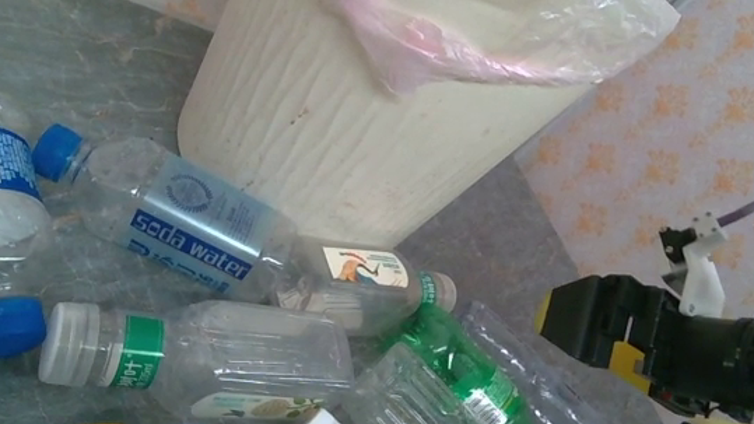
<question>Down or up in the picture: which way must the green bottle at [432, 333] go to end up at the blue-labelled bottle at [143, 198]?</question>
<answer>up</answer>
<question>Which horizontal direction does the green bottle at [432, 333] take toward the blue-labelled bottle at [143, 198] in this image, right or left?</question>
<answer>left</answer>
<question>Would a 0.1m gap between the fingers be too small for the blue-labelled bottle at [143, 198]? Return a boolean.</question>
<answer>false</answer>
